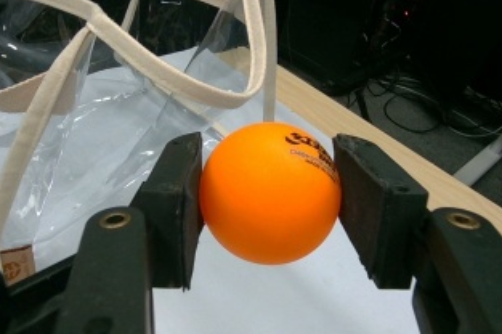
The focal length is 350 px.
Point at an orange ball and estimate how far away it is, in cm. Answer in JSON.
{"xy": [270, 179], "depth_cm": 8.3}
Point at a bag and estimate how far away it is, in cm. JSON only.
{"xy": [50, 93], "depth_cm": 17.3}
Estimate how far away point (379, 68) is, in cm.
176.7
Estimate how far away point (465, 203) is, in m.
0.384
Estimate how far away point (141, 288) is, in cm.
5.2
